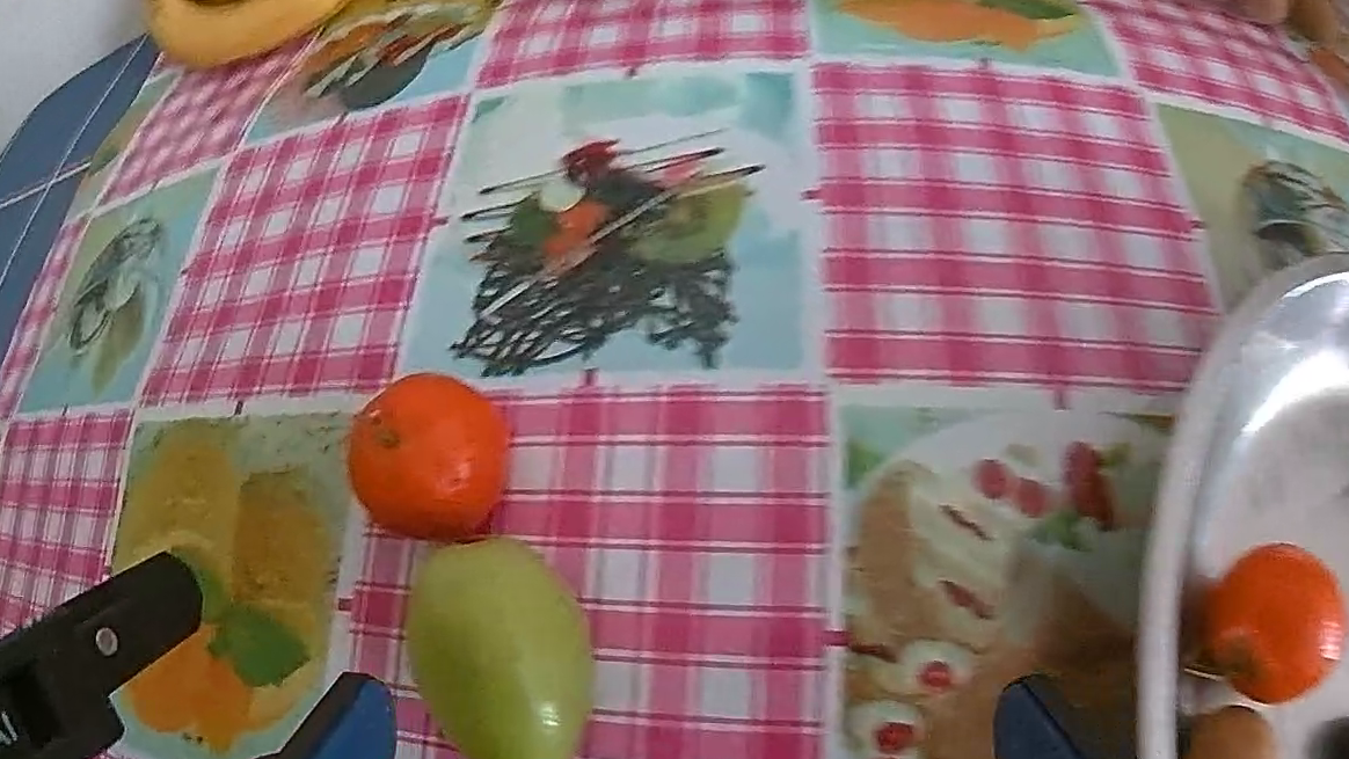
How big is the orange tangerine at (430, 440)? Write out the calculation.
Actual size ≈ 3.8 cm
Opposite edges: (421, 540), (436, 375)
Apparent size = √((436 - 421)² + (540 - 375)²) = 166 px
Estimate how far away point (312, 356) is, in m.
0.199
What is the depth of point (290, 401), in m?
0.194
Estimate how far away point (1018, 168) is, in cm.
18.4
